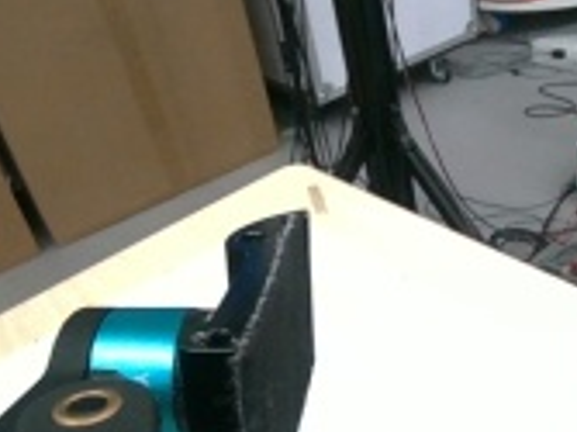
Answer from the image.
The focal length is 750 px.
Prompt: How far away from the viewer does the surface at x=412, y=368 sit in meters?
Response: 0.54

Prompt: What's the depth of the surface at x=568, y=295 in this frame in meters?
Response: 0.59

Prompt: Compute the norm of the vector from the surface at x=568, y=295 to the surface at x=46, y=119. (Unit: meters)
Response: 1.75

